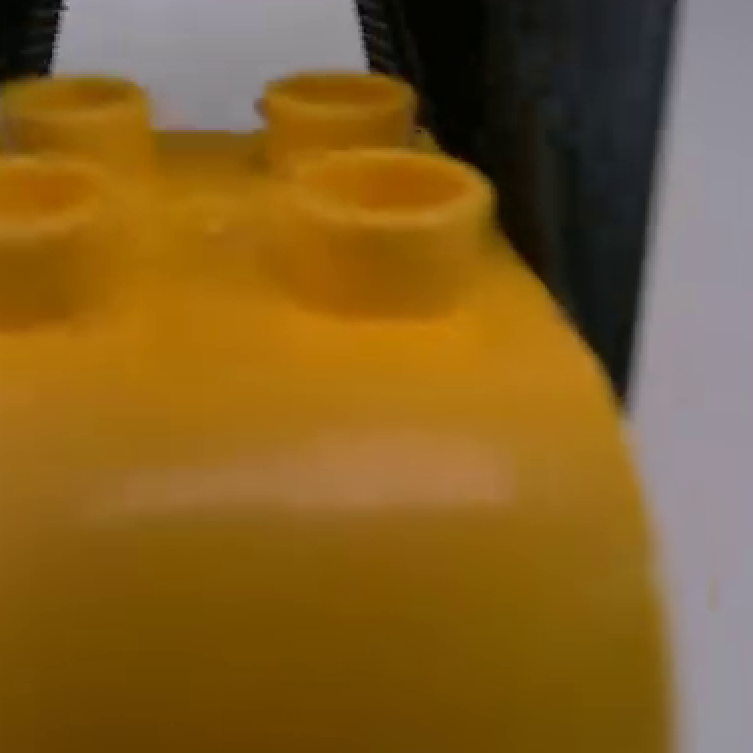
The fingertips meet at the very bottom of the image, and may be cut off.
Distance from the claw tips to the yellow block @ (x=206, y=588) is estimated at 5.5 cm.
